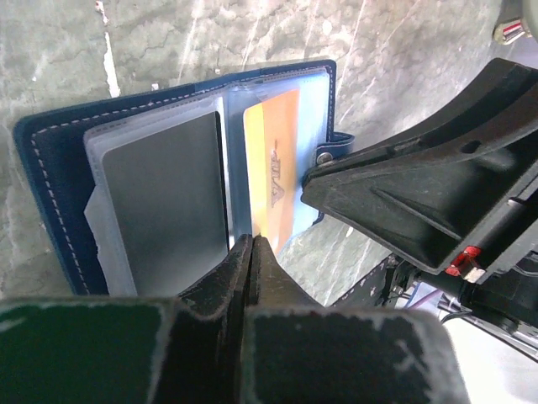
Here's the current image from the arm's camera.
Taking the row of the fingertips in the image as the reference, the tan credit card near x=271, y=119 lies above it.
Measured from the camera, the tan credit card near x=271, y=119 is 147 millimeters away.
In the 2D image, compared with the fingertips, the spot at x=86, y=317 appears lower.
